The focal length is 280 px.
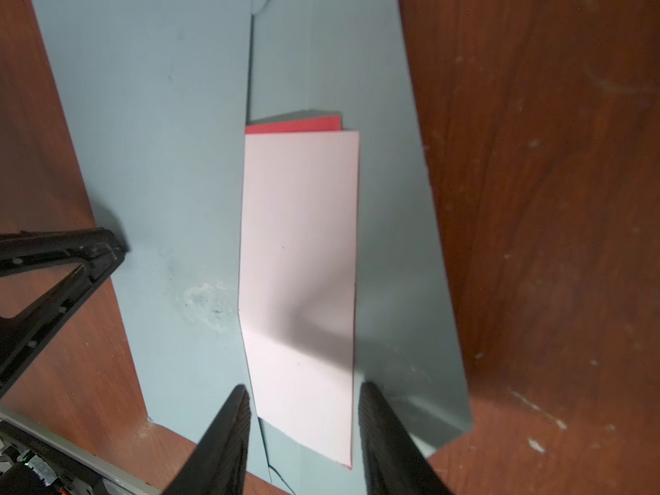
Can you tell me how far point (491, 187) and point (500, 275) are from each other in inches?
0.94

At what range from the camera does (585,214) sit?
72 millimetres

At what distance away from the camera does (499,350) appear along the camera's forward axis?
0.297 feet

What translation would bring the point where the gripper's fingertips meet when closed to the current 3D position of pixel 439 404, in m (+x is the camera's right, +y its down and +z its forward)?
(0.048, 0.003, 0.008)

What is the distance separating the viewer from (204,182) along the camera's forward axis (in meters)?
0.098

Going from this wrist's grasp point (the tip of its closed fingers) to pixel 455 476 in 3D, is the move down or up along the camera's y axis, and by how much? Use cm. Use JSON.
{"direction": "down", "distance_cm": 3.5}

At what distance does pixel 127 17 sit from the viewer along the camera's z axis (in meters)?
0.084

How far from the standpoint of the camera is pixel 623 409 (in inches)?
3.41

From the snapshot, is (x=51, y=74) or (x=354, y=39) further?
(x=51, y=74)

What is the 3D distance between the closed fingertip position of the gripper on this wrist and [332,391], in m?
0.023

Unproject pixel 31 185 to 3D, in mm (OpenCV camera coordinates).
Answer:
(-160, -31, 132)

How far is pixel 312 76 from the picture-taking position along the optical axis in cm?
7.6

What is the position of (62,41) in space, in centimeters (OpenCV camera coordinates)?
(-10.1, -7.3, 9.4)

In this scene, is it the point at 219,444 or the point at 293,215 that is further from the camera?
the point at 293,215

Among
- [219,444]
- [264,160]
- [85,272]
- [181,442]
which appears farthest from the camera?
[181,442]

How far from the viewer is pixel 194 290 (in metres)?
0.121

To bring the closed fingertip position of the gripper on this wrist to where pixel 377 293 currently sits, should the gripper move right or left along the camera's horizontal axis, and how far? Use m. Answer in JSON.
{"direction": "right", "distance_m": 0.025}

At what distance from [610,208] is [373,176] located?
54 mm

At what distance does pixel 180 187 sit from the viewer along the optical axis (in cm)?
10.2

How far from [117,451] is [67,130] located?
25.7 cm

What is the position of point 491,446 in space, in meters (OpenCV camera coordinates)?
(0.056, 0.065, 0.105)

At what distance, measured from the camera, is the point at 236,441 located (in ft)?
0.245

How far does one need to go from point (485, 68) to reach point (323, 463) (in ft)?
0.513

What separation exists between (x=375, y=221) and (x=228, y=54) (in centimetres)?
6.4

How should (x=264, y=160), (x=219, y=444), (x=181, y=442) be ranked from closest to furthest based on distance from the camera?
(x=219, y=444) < (x=264, y=160) < (x=181, y=442)

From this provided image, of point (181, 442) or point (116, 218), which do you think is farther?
point (181, 442)

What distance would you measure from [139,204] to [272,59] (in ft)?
0.270
